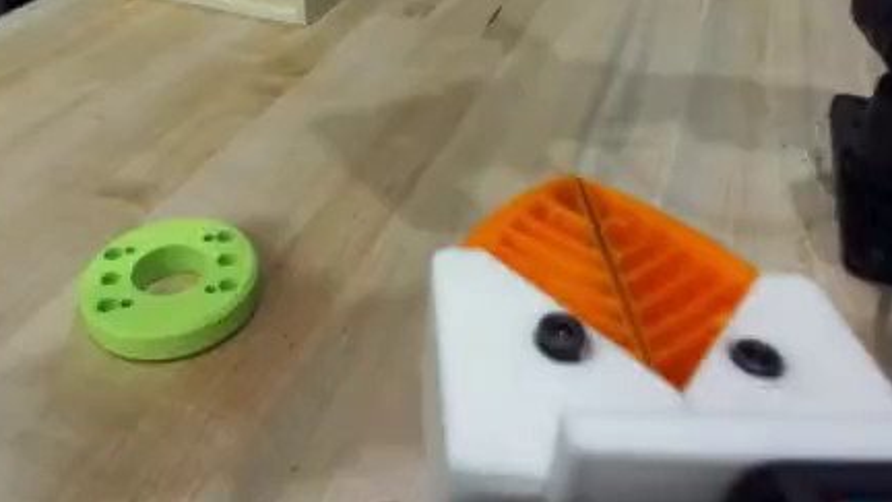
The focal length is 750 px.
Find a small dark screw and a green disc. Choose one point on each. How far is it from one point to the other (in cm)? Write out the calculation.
Small dark screw: pixel (754, 354), depth ~ 11.8 cm
Green disc: pixel (170, 277), depth ~ 40.0 cm
Difference in the image plane ~ 18.1 cm
Depth difference = 40.0 - 11.8 = 28.2 cm
Total distance = sqrt(difference in the image plane**2 + depth difference**2) = sqrt(18.1**2 + 28.2**2) = 33.5 cm
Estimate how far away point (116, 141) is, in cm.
51.9
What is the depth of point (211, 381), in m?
0.348
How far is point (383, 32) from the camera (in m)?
0.664
